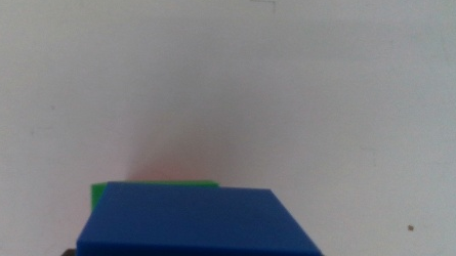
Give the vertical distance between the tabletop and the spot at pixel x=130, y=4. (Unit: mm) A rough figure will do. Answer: 0
